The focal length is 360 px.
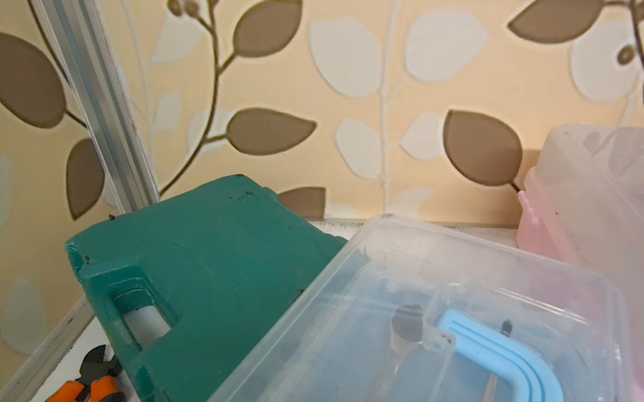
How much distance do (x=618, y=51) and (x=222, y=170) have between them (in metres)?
0.448

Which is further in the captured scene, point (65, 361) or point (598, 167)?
point (65, 361)

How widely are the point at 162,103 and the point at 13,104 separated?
0.137 metres

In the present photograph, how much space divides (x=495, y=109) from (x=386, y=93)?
118 millimetres

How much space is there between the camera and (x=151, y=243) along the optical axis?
0.355m

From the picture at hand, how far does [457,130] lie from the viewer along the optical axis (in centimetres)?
40.6

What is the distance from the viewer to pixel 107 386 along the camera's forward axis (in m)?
0.263

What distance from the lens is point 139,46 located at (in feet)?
1.406

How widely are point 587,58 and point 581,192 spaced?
0.527 ft

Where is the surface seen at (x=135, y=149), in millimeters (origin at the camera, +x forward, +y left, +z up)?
(473, 227, 56)

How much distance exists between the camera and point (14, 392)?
318 mm

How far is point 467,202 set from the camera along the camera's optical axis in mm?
444

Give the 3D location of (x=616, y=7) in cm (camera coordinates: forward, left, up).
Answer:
(33.1, -26.9, 16.3)

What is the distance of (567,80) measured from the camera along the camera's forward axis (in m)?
0.364

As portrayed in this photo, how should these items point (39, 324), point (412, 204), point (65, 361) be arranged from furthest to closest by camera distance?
1. point (412, 204)
2. point (39, 324)
3. point (65, 361)

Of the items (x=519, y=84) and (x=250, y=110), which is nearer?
(x=519, y=84)

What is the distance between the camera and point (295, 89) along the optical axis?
1.379ft

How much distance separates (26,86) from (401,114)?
0.359m

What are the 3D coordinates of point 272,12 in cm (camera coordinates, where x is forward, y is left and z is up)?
(38.7, 4.7, 17.3)

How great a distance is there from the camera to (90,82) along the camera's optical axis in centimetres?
41.2

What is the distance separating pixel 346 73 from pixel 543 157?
21.4cm

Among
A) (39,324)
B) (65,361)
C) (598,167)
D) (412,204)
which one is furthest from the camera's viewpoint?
(412,204)
